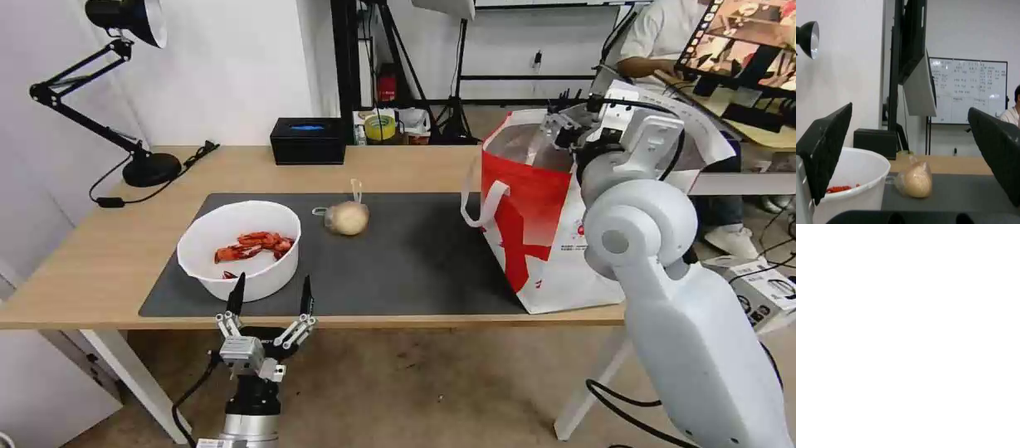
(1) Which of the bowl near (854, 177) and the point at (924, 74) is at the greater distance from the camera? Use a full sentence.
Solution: Of the bowl near (854, 177) and the point at (924, 74), the more remote from the camera is the point at (924, 74).
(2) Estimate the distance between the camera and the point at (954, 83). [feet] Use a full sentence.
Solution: The point at (954, 83) has a depth from the camera of 10.0 ft.
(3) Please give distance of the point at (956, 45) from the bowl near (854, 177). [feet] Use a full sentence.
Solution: distance from the point at (956, 45) to the bowl near (854, 177) is roughly 10.5 ft
